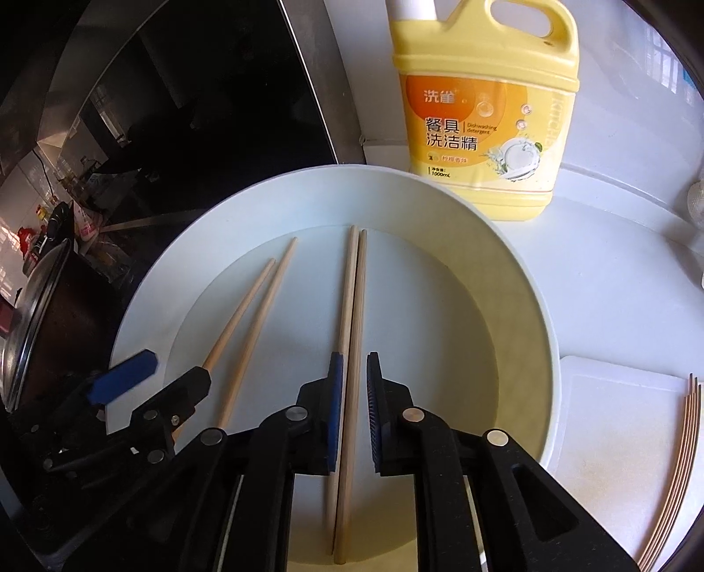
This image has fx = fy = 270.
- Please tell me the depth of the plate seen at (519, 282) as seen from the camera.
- 11.4 cm
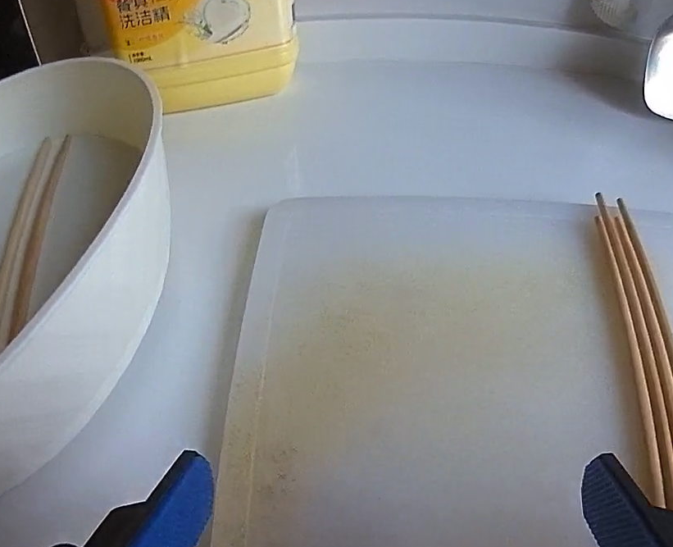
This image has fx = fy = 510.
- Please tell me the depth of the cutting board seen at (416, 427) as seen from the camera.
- 18.1 cm
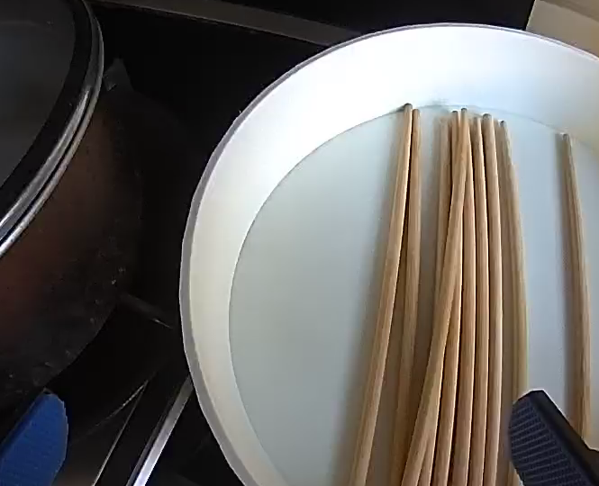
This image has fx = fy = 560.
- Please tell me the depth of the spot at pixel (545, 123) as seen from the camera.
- 31.0 cm
